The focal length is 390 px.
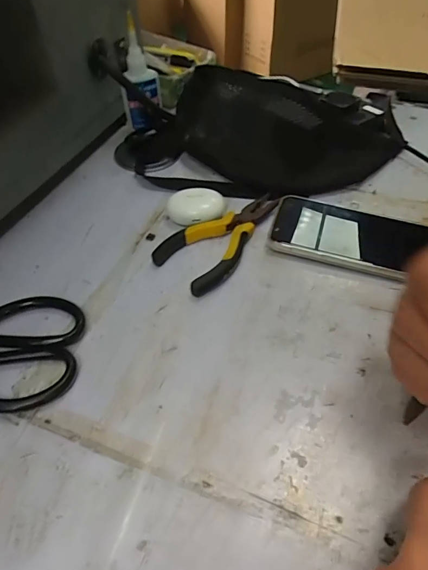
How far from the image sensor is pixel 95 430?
274 millimetres

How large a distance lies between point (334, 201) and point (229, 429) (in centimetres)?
28.2

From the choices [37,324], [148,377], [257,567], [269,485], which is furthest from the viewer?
[37,324]

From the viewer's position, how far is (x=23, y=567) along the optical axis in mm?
225

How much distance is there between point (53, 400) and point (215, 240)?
0.206 m

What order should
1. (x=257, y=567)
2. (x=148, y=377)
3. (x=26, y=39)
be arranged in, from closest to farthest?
(x=257, y=567)
(x=148, y=377)
(x=26, y=39)

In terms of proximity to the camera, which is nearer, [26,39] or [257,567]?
[257,567]

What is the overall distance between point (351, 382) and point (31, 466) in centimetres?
23.1

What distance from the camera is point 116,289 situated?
357mm

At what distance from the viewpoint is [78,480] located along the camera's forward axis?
25.4 centimetres

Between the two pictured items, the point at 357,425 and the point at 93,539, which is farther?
the point at 357,425

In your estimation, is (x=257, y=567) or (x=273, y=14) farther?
(x=273, y=14)

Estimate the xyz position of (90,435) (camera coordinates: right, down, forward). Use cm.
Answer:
(-8.5, 10.4, 27.2)

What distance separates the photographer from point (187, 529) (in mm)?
234

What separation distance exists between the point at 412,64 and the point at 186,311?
91.7 centimetres

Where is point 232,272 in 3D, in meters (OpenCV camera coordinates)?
(0.017, -0.011, 0.357)

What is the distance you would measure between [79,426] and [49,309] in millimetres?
111

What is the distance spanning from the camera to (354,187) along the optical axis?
44.4 cm

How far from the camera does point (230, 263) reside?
35.8 centimetres

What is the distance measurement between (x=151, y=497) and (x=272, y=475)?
0.077m

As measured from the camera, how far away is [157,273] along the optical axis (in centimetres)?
36.6

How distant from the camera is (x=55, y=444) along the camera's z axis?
269mm

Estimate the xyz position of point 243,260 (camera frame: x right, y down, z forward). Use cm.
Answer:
(2.8, -2.3, 37.2)
